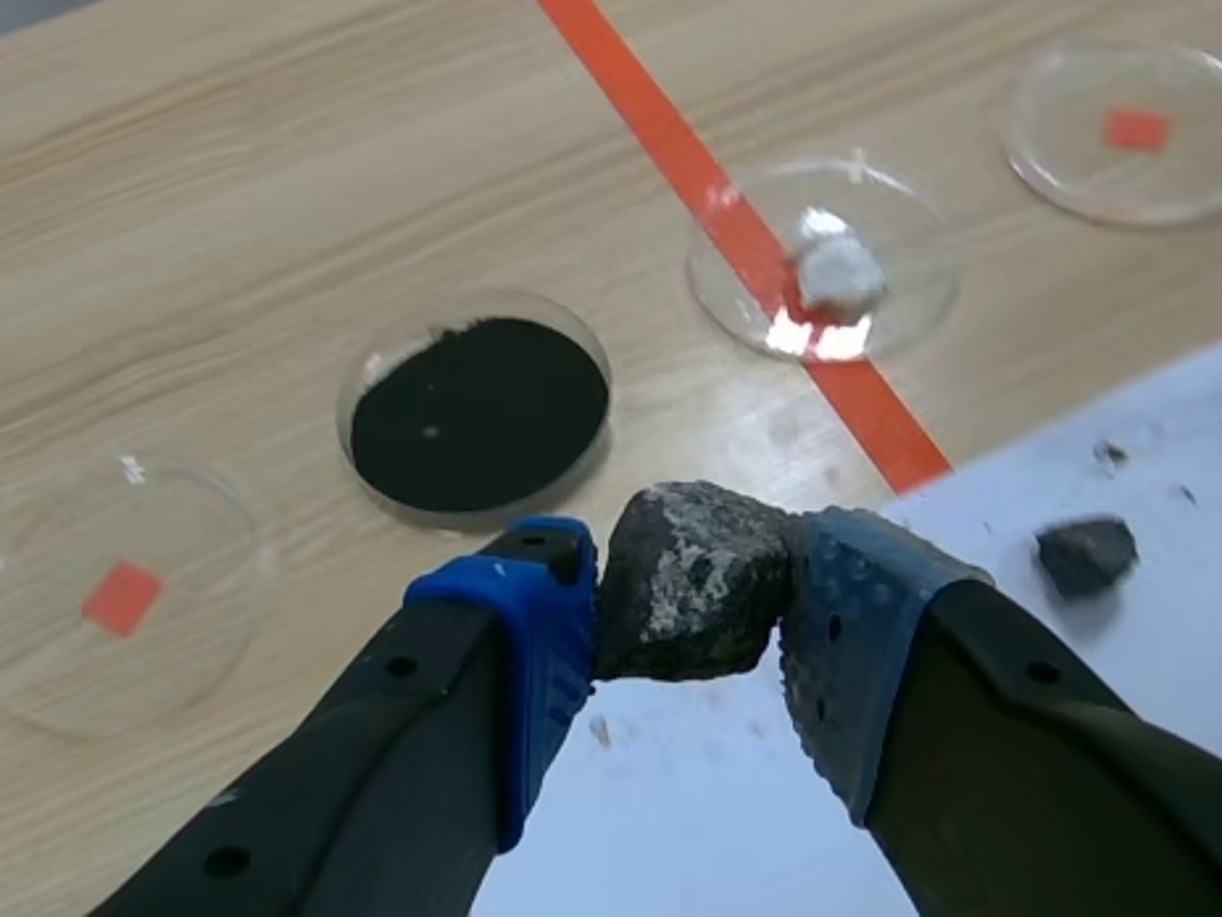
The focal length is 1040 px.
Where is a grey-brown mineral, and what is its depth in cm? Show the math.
Position in the image: (693, 578)
Endpoints: (686, 680), (703, 480)
Size in the image = sqrt((703 - 686)**2 + (680 - 480)**2) = 201 px
Physical size ~ 2.7 cm
Depth = focal length * physical size / size in the image = 1040 * 2.7 / 201 = 14.0 cm
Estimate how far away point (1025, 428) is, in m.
0.32
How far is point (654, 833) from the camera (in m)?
0.27
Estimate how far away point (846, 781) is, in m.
0.13
